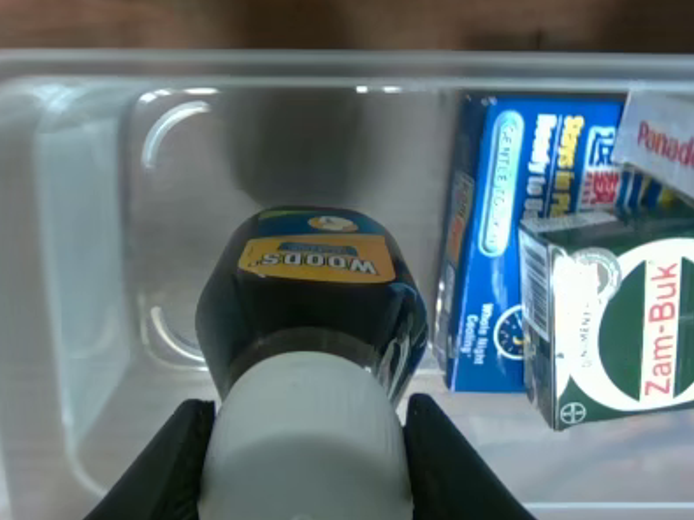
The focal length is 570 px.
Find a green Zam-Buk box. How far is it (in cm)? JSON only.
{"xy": [640, 283], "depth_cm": 15.8}
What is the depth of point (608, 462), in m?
0.241
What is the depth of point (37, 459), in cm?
23.8
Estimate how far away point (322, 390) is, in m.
0.083
